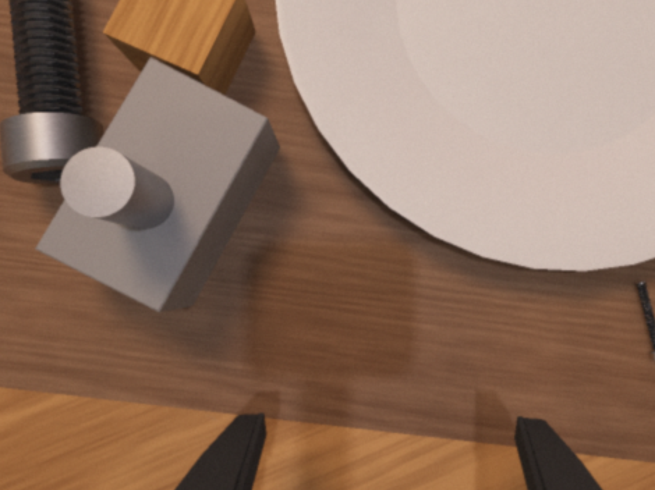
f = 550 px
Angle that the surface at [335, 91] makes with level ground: 18 deg
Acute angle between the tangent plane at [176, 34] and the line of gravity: 90 deg
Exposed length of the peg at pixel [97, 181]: 0.03m
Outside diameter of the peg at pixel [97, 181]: 0.02m
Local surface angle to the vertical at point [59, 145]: 61 deg
